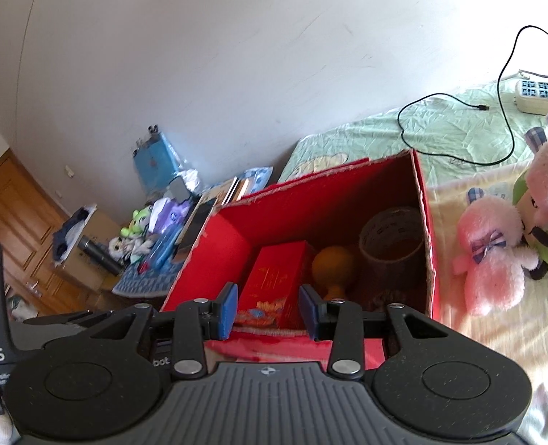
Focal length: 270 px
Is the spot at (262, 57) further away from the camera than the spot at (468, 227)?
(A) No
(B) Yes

(B) Yes

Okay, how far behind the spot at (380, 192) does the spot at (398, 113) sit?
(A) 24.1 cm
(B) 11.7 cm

(A) 24.1 cm

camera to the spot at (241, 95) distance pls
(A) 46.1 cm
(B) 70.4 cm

(B) 70.4 cm

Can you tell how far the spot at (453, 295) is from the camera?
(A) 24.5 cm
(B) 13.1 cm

(A) 24.5 cm

